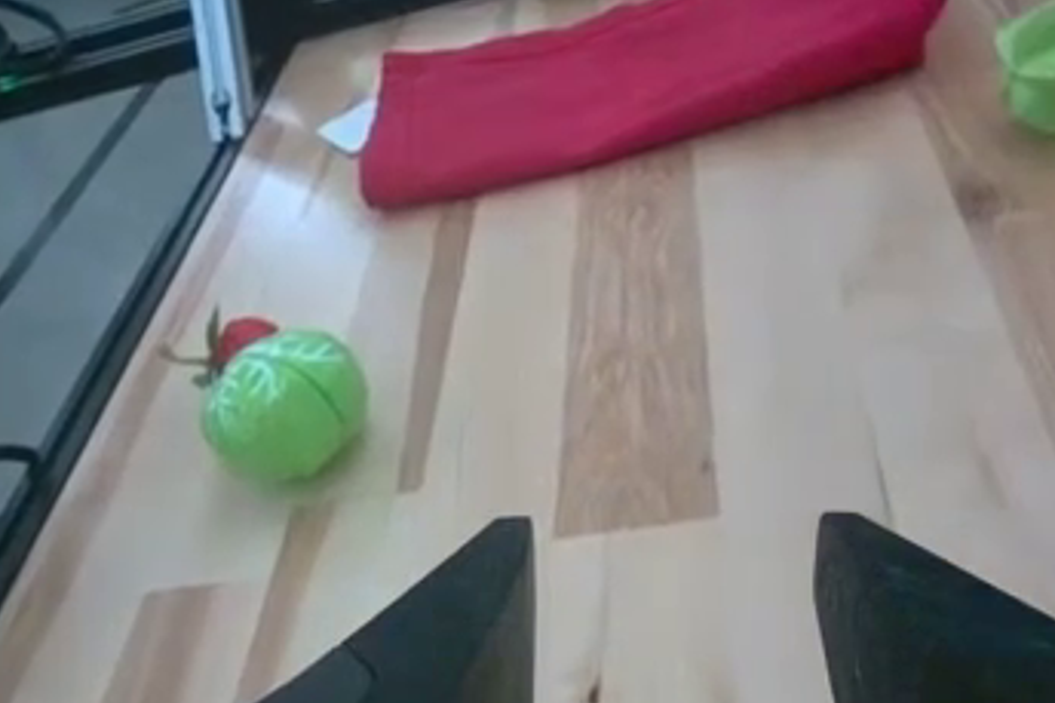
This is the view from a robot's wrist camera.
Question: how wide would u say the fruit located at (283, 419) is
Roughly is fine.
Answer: 49 mm

